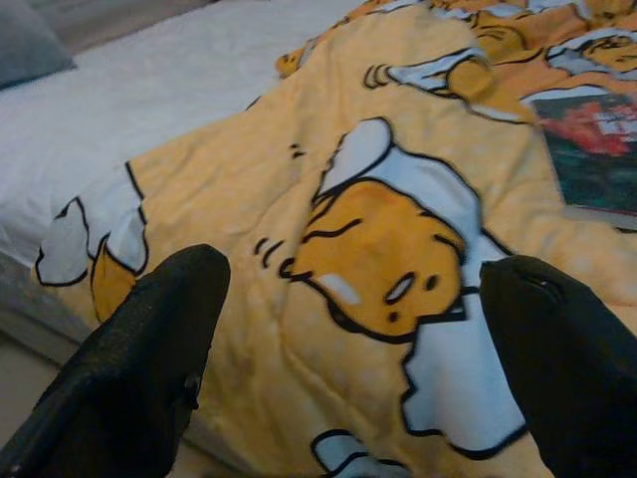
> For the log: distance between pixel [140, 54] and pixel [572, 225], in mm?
~1088 mm
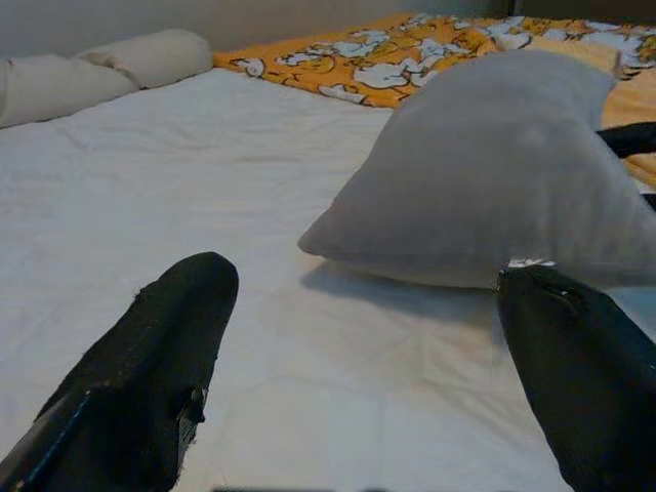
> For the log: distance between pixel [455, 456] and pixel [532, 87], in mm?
~284 mm
